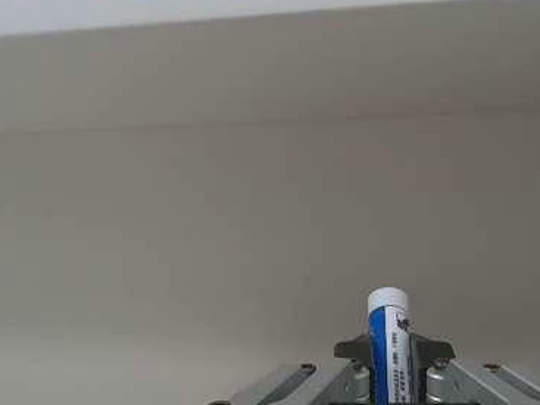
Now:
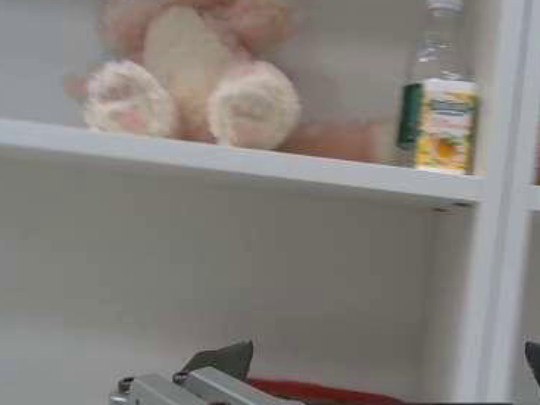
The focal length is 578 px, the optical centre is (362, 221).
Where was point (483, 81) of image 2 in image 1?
out of view
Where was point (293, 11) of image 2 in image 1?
out of view
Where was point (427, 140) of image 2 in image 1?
out of view
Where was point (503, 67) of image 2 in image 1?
out of view
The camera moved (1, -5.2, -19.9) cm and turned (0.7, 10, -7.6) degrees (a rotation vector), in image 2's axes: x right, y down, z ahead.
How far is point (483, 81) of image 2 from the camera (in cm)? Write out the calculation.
In image 1: out of view, so can't triangulate
Estimated depth ≈ 45.3 cm
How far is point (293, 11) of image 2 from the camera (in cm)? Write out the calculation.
In image 1: out of view, so can't triangulate
Estimated depth ≈ 54.7 cm
